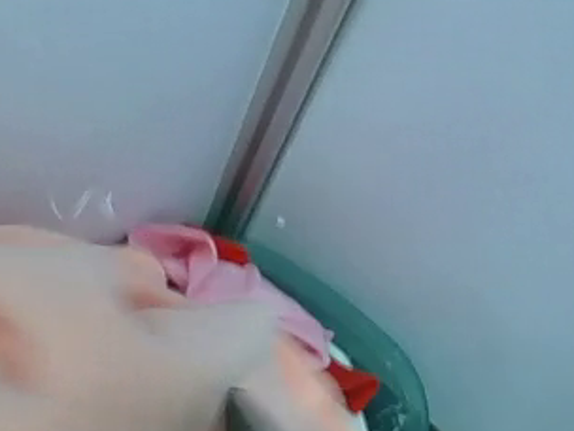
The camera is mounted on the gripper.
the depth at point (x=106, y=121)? approximately 32.6 cm
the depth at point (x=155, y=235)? approximately 45.6 cm
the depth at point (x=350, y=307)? approximately 60.3 cm
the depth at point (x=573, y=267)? approximately 46.1 cm
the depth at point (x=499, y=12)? approximately 39.9 cm
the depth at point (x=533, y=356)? approximately 52.3 cm
